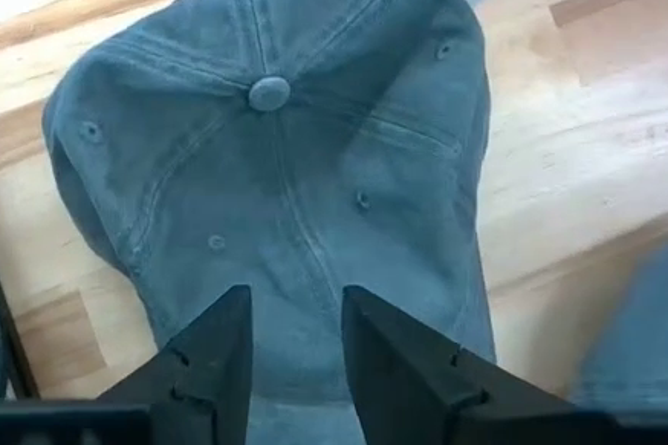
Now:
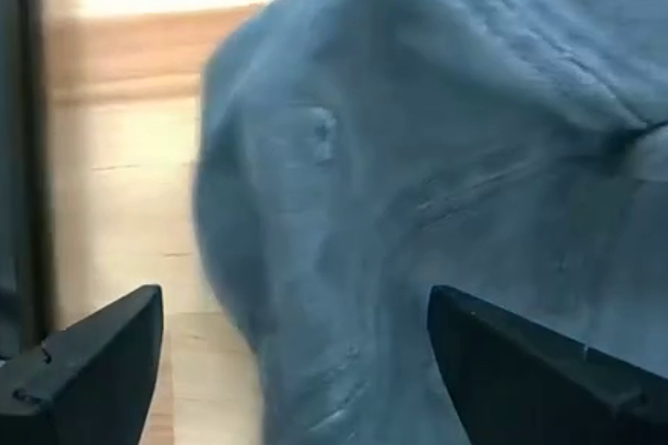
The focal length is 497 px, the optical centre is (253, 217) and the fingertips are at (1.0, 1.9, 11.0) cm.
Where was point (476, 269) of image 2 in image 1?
[221, 183]
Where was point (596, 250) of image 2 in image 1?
[280, 154]
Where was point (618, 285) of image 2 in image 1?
[296, 168]
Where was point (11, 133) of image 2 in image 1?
out of view
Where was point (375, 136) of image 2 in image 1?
[132, 130]
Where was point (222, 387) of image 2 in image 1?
[120, 314]
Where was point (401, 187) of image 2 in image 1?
[158, 152]
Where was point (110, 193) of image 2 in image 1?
[17, 220]
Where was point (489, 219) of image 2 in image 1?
[215, 154]
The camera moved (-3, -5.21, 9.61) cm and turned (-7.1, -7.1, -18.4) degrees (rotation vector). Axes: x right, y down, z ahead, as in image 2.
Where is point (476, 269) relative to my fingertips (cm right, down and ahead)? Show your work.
Match in image 1: (221, 183)
Lens distortion: small
With the camera's turn undone = (221, 183) rotated by (7.1, 7.1, 18.4) degrees = (304, 123)
Parallax in x = 304 − 476 = -172 px
Pixels from centre = 304 − 253 = 51 px
Depth = (focal length × move right − pixels from centre × move ahead) / parallax = (497 × (-3) − 51 × 9.61) / (-172) = (-1491 − 490.11) / (-172) = -1981.11 / (-172) = 11.5 cm
Right of the camera = (x − centre x) × depth / focal length = (476 − 253) × 11.5 / 497 = 5.2 cm
Down from the camera = (y − centre y) × depth / focal length = (269 − 217) × 11.5 / 497 = 1.2 cm
From the fingertips = (right, down, depth) − fingertips = (5.2, 1.2, 11.5) − (1.0, 1.9, 11.0) = (4.2, -0.7, 0.5) cm
Between the fingers? maybe
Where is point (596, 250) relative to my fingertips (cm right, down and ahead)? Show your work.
Match in image 1: (280, 154)
Lens distortion: small
With the camera's turn undone = (280, 154) rotated by (7.1, 7.1, 18.4) degrees = (372, 112)
Parallax in x = 372 − 596 = -224 px
Pixels from centre = 372 − 253 = 119 px
Depth = (focal length × move right − pixels from centre × move ahead) / parallax = (497 × (-3) − 119 × 9.61) / (-224) = (-1491 − 1143.59) / (-224) = -2634.59 / (-224) = 11.8 cm
Right of the camera = (x − centre x) × depth / focal length = (596 − 253) × 11.8 / 497 = 8.1 cm
Down from the camera = (y − centre y) × depth / focal length = (250 − 217) × 11.8 / 497 = 0.8 cm
From the fingertips = (right, down, depth) − fingertips = (8.1, 0.8, 11.8) − (1.0, 1.9, 11.0) = (7.1, -1.1, 0.8) cm
Between the fingers? no
